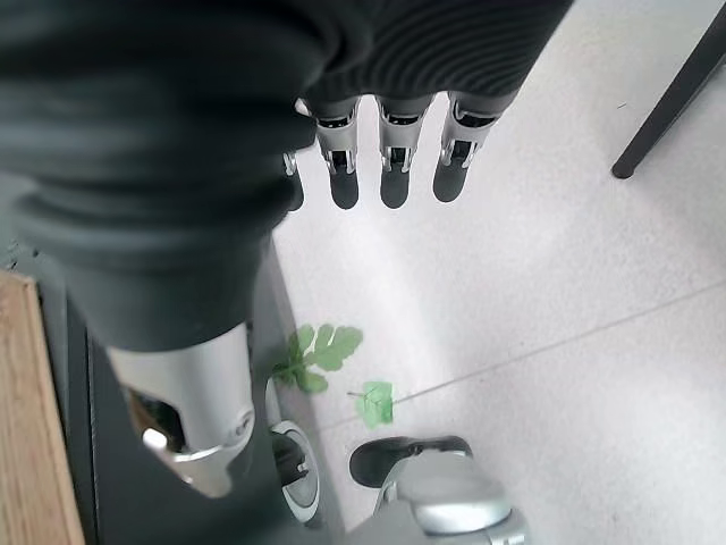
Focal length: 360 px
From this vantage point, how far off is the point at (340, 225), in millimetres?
679 mm.
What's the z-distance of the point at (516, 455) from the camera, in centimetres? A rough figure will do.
51 cm.
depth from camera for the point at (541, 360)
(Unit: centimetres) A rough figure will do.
53 cm.
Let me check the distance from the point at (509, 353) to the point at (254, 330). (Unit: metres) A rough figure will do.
0.40 m.
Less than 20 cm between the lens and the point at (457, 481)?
No.
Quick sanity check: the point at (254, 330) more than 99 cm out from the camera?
No.
